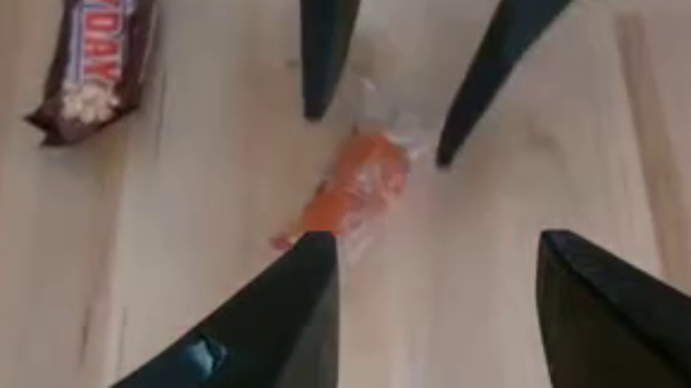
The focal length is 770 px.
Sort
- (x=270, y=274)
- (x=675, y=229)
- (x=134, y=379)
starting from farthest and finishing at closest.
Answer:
1. (x=675, y=229)
2. (x=270, y=274)
3. (x=134, y=379)

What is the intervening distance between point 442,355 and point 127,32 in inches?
6.02

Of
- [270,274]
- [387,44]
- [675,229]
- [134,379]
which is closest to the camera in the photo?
[134,379]

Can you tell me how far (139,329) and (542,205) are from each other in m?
0.14

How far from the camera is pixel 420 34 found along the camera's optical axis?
0.924 ft

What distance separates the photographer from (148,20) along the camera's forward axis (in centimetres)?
28.1

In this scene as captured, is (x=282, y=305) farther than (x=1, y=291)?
No

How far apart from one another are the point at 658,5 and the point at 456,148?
0.11 m

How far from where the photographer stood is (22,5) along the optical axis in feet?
1.00

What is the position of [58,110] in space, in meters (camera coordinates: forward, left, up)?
(0.265, 0.096, 0.028)

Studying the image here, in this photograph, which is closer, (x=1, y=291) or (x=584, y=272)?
(x=584, y=272)

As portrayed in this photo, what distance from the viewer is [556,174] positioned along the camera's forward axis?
25.7 centimetres

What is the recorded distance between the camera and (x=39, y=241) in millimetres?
269

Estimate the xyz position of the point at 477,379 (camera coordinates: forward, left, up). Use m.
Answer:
(0.238, -0.040, -0.056)

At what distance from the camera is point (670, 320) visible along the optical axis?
0.258ft

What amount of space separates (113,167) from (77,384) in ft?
0.24

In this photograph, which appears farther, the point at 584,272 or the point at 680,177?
the point at 680,177

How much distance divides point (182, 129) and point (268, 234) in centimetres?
5.1

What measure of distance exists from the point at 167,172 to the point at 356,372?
0.10 metres

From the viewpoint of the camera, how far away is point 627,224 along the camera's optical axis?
249 mm

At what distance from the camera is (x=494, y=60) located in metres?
0.21

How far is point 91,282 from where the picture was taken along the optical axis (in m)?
0.26

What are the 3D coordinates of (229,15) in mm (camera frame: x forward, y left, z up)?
(293, 43, 68)
